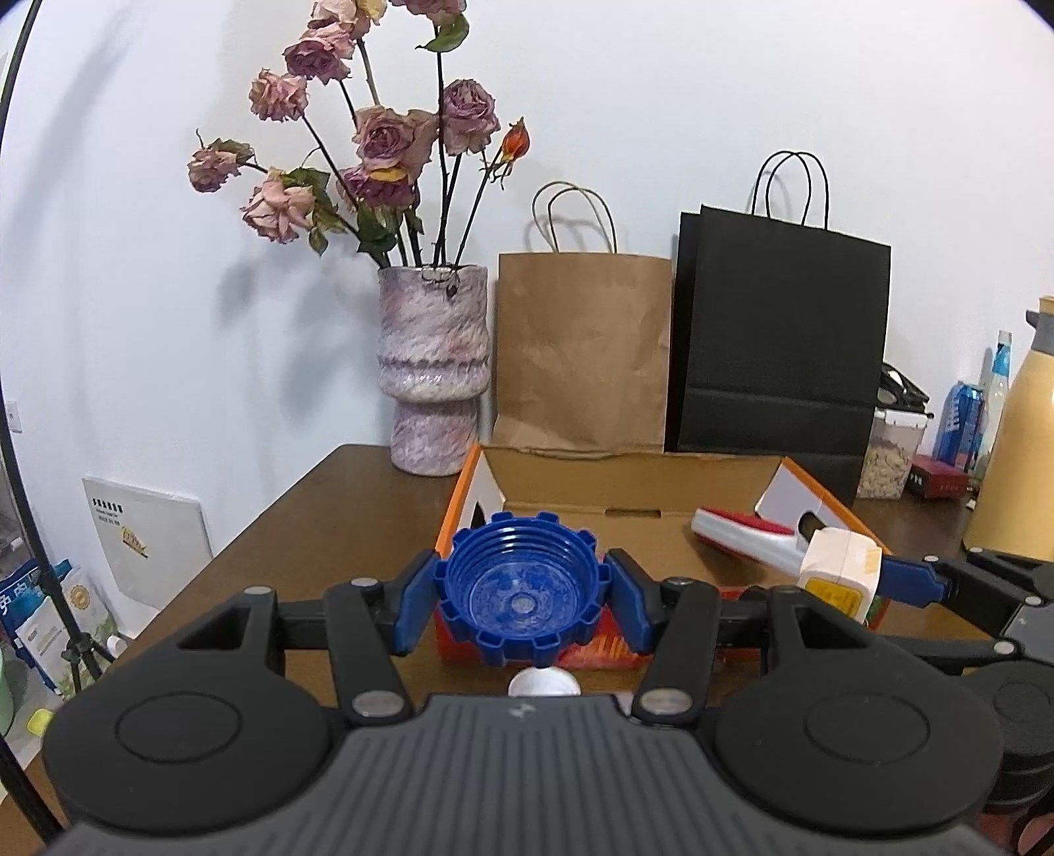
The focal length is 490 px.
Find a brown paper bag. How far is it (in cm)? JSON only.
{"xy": [583, 322], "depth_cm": 54.0}
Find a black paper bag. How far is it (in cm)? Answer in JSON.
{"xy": [777, 331], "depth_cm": 47.5}
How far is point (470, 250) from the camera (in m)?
0.585
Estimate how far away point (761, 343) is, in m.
0.481
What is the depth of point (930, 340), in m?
0.547
